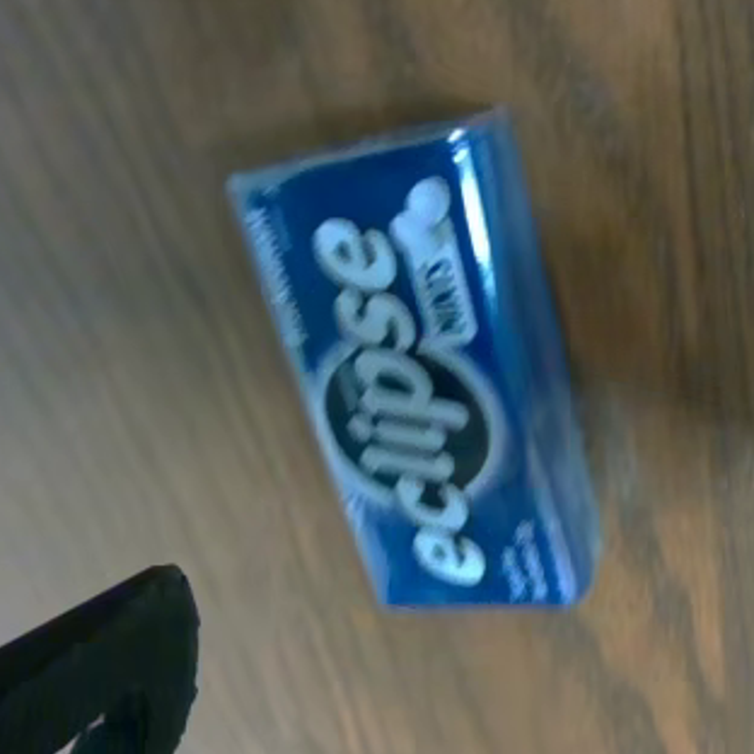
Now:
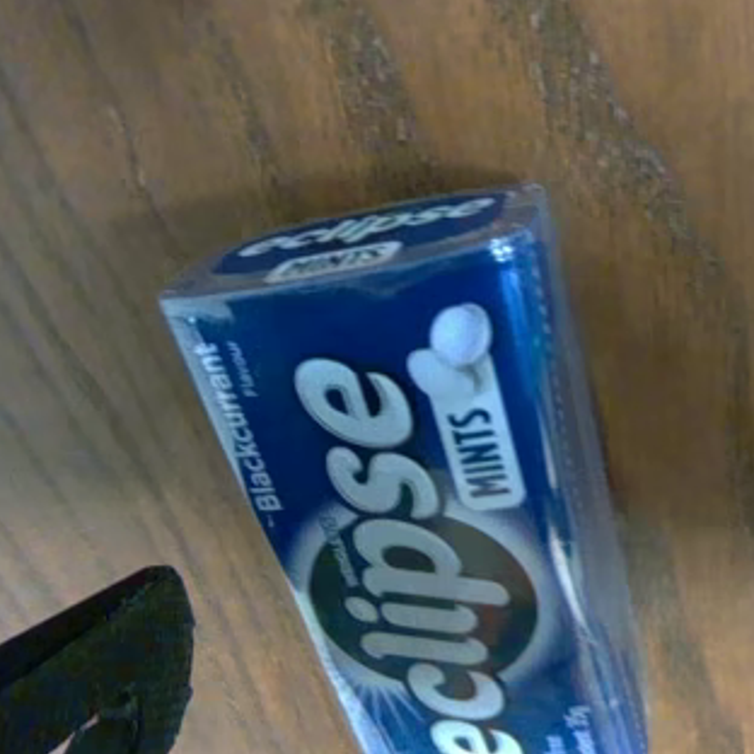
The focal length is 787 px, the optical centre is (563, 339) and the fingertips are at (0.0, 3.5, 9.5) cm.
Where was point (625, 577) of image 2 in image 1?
[580, 447]
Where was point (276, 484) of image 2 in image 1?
[303, 320]
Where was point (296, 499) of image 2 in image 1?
[316, 333]
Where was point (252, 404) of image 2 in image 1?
[288, 255]
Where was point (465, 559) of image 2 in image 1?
[435, 385]
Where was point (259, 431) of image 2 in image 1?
[293, 276]
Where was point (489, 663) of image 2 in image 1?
[455, 477]
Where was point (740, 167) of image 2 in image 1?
[659, 97]
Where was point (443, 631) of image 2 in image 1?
[421, 448]
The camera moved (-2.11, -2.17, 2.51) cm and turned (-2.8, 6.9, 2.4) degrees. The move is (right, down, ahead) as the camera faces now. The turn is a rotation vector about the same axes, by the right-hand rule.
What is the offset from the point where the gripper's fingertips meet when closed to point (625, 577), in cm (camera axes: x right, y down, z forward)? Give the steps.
Match in image 1: (580, 447)
Lens distortion: small
Without the rotation = (580, 447) rotated by (2.8, -6.9, -2.4) degrees = (489, 410)
Shift in y = 410 - 577 = -167 px
Pixels from centre = 410 - 339 = 71 px
Depth = (focal length * move down - pixels from centre * move ahead) / shift = (787 * (-2.17) - 71 * 2.51) / (-167) = (-1707.79 - 178.21) / (-167) = -1886 / (-167) = 11.3 cm
Right of the camera = (x - centre x) * depth / focal length = (625 - 563) * 11.3 / 787 = 0.9 cm
Down from the camera = (y - centre y) * depth / focal length = (577 - 339) * 11.3 / 787 = 3.4 cm
Offset = (right, down, depth) - fingertips = (0.9, 3.4, 11.3) - (0.0, 3.5, 9.5) = (0.9, -0.1, 1.8) cm
Would closing now pinch that exact spot? no
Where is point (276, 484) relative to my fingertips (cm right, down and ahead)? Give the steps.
Match in image 1: (303, 320)
Lens distortion: small
Without the rotation = (303, 320) rotated by (2.8, -6.9, -2.4) degrees = (191, 293)
Shift in y = 293 - 484 = -191 px
Pixels from centre = 293 - 339 = -46 px
Depth = (focal length * move down - pixels from centre * move ahead) / shift = (787 * (-2.17) - (-46) * 2.51) / (-191) = (-1707.79 - (-115.46)) / (-191) = -1592.33 / (-191) = 8.3 cm
Right of the camera = (x - centre x) * depth / focal length = (276 - 563) * 8.3 / 787 = -3.0 cm
Down from the camera = (y - centre y) * depth / focal length = (484 - 339) * 8.3 / 787 = 1.5 cm
Offset = (right, down, depth) - fingertips = (-3.0, 1.5, 8.3) - (0.0, 3.5, 9.5) = (-3.0, -2.0, -1.2) cm
Would closing now pinch that exact spot? no
